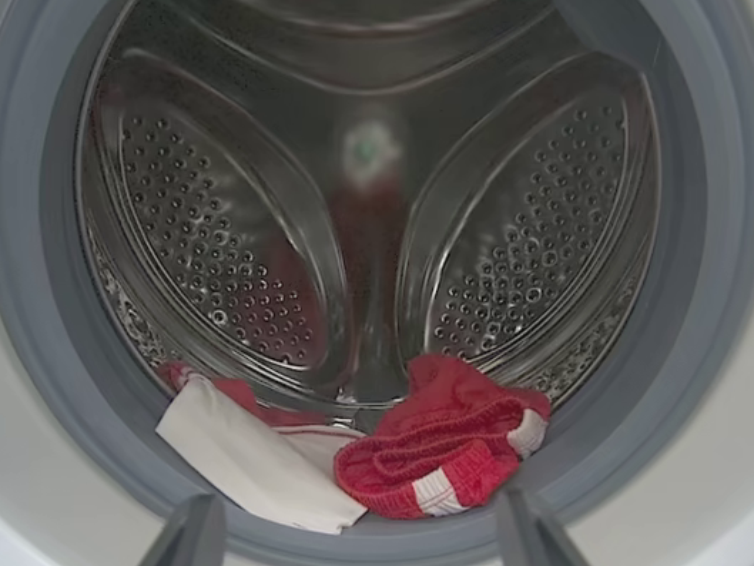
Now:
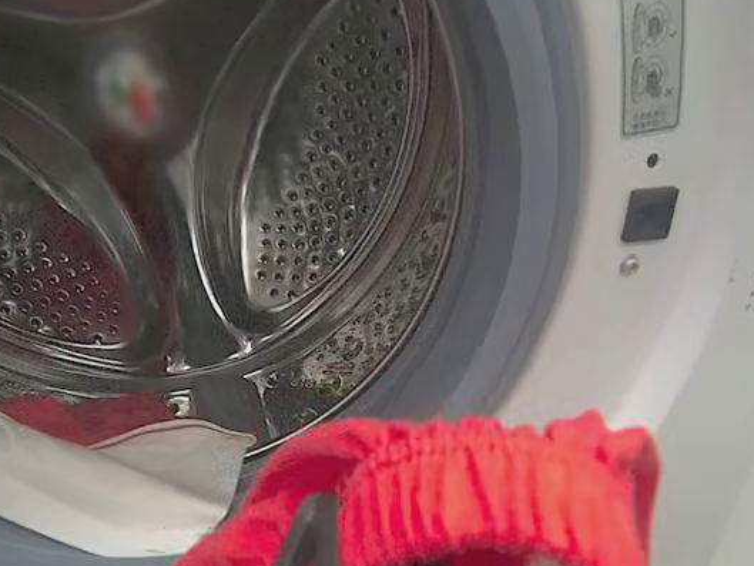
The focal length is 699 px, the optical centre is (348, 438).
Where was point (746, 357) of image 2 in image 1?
out of view
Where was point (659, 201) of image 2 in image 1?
out of view
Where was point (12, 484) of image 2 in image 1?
[204, 440]
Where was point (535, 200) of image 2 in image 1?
[709, 291]
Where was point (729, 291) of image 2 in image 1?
out of view
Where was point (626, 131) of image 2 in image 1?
out of view
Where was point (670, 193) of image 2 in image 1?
out of view
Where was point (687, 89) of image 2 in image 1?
out of view
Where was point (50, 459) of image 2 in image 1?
[239, 429]
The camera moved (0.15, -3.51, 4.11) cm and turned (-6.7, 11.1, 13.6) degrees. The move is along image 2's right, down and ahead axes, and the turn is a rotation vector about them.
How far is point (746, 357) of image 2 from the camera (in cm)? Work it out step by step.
Match in image 1: out of view, so can't triangulate
Depth ≈ 32.3 cm
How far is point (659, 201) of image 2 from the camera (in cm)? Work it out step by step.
Match in image 1: out of view, so can't triangulate
Depth ≈ 28.4 cm
